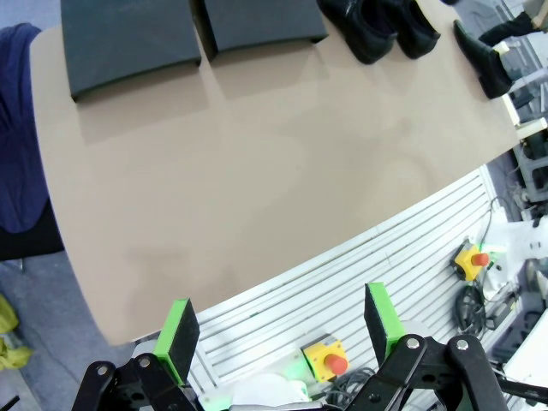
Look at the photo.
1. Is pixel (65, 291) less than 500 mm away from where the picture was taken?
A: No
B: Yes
A
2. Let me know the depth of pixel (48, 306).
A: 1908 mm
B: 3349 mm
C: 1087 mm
C
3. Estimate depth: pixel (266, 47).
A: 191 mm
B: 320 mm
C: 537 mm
C
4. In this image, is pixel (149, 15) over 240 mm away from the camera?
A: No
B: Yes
B
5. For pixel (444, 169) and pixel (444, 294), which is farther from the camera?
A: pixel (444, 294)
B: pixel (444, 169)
A
